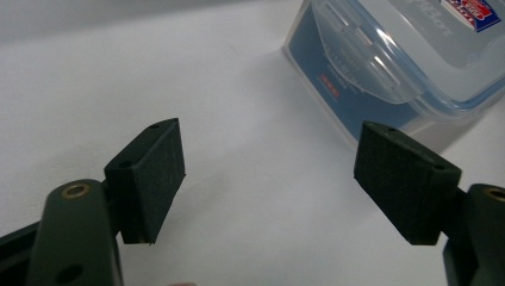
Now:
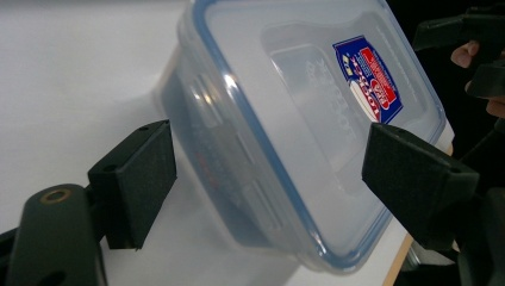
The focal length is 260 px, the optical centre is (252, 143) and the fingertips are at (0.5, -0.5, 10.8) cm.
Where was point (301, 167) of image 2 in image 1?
[409, 46]
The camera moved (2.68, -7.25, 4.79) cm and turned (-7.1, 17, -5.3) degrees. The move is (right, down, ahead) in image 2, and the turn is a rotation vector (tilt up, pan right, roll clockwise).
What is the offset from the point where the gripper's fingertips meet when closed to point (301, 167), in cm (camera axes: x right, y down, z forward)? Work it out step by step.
In image 1: (409, 46)
Lens distortion: small
Without the rotation = (409, 46) rotated by (7.1, -17, 5.3) degrees = (331, 33)
Shift in y = 33 − 167 = -134 px
Pixels from centre = 33 − 143 = -110 px
Depth = (focal length × move down − pixels from centre × move ahead) / shift = (260 × (-7.25) − (-110) × 4.79) / (-134) = (-1885 − (-526.9)) / (-134) = -1358.1 / (-134) = 10.1 cm
Right of the camera = (x − centre x) × depth / focal length = (301 − 252) × 10.1 / 260 = 1.9 cm
Down from the camera = (y − centre y) × depth / focal length = (167 − 143) × 10.1 / 260 = 0.9 cm
Offset = (right, down, depth) − fingertips = (1.9, 0.9, 10.1) − (0.5, -0.5, 10.8) = (1.4, 1.4, -0.7) cm
Between the fingers? maybe
